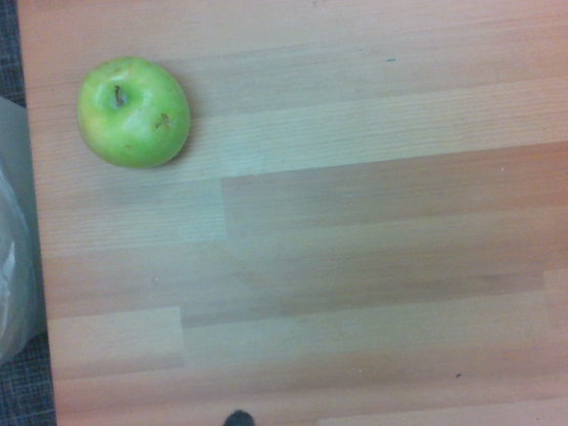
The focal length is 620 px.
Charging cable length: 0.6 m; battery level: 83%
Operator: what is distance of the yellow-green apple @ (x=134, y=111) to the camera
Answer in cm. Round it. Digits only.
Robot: 36
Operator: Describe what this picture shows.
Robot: A single green apple sits near the upper left of a light wooden surface, with a bit of plastic and dark fabric-like flooring visible along the left edge.
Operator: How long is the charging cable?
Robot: The charging cable is 0.6 m long.
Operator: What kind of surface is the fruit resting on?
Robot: A wooden tabletop
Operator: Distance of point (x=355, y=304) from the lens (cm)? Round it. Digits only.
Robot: 40
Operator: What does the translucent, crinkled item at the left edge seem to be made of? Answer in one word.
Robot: Plastic
